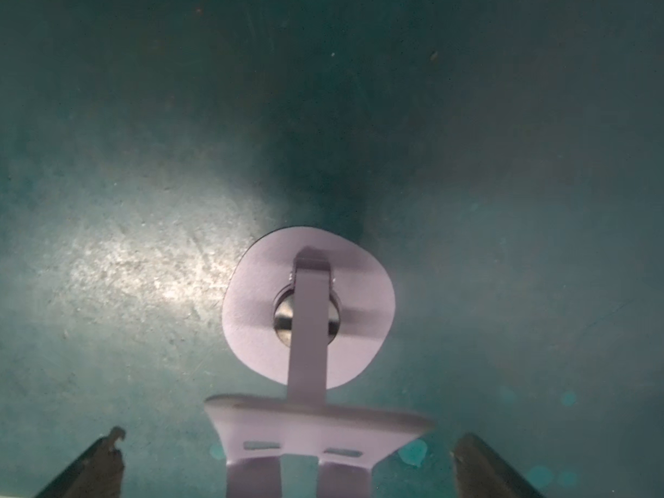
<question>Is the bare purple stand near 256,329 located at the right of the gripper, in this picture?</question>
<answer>no</answer>
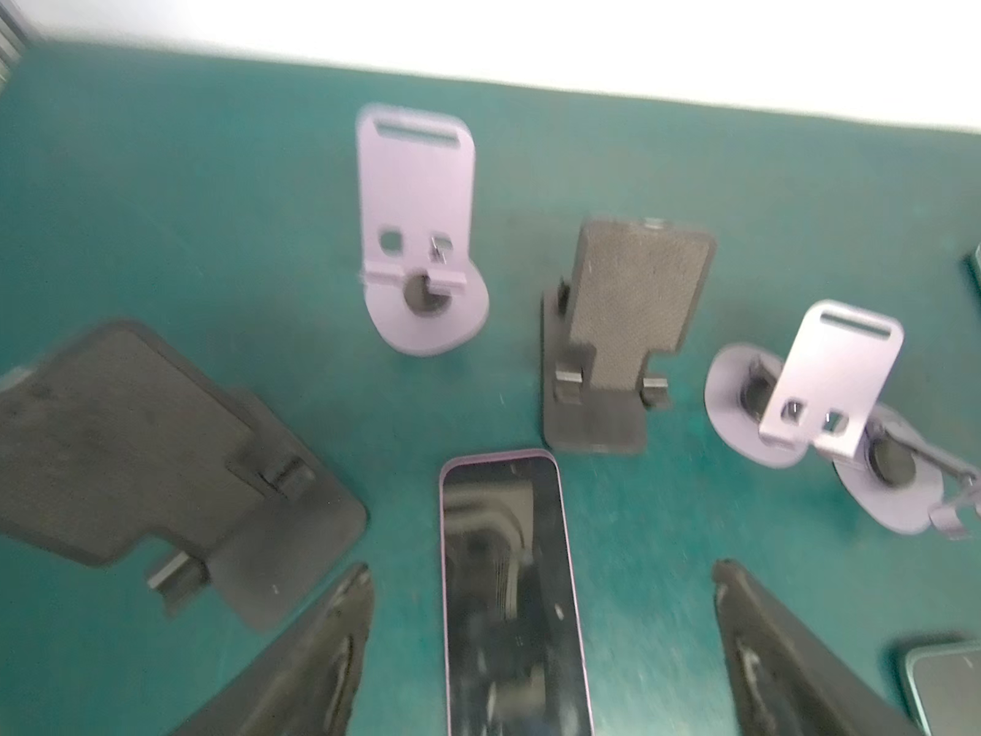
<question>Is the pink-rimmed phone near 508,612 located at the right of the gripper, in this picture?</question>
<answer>no</answer>
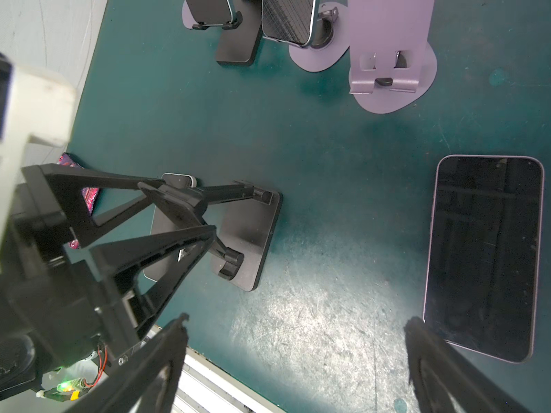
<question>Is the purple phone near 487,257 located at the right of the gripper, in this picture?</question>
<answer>yes</answer>
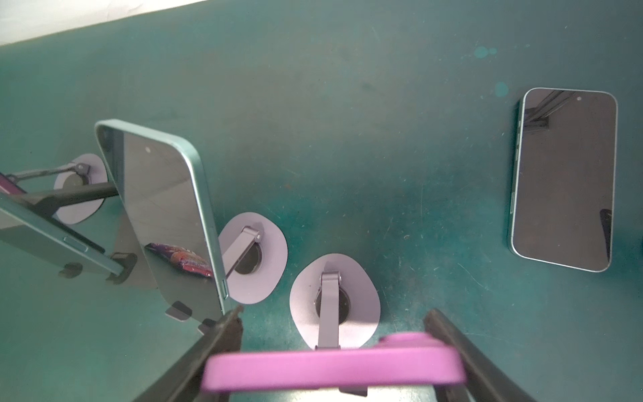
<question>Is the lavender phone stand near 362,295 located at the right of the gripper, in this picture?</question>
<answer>yes</answer>
